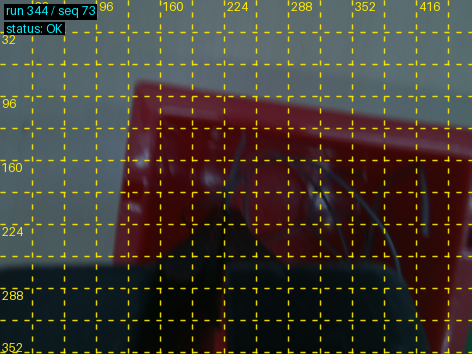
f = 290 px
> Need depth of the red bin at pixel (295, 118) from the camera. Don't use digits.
eleven centimetres
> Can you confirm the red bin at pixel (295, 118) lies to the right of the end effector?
yes
